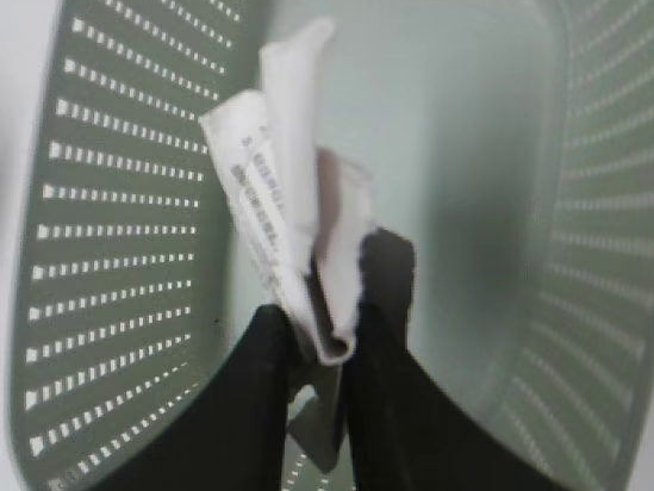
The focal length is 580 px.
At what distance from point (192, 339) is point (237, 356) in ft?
0.43

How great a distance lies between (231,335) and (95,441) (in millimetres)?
70

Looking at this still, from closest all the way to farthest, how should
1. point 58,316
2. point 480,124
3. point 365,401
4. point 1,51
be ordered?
point 365,401 < point 58,316 < point 480,124 < point 1,51

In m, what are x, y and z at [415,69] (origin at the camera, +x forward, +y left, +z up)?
(0.212, -0.032, 0.064)

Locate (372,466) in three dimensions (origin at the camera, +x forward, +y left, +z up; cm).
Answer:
(9.0, -0.7, -3.3)

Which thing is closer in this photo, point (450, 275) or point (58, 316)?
point (58, 316)

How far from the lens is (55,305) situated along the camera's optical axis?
16.0cm

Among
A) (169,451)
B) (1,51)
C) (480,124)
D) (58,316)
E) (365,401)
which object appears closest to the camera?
(169,451)

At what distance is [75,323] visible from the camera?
0.17m

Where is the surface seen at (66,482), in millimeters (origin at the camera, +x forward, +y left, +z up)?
(157, 69, -62)

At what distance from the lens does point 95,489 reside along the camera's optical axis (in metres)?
0.06

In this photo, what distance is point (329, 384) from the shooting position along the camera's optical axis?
110 millimetres

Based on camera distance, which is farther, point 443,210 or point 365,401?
point 443,210

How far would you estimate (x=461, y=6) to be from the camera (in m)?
0.21

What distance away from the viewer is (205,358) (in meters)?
0.23

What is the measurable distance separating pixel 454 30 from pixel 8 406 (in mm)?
182

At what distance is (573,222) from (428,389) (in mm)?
123

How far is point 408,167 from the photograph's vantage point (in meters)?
0.21

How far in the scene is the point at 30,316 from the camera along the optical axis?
0.15 m

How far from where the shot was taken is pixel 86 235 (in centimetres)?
17.1

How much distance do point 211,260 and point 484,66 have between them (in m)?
0.12

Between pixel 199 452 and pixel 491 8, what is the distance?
0.19 meters

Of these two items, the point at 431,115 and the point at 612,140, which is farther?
the point at 431,115
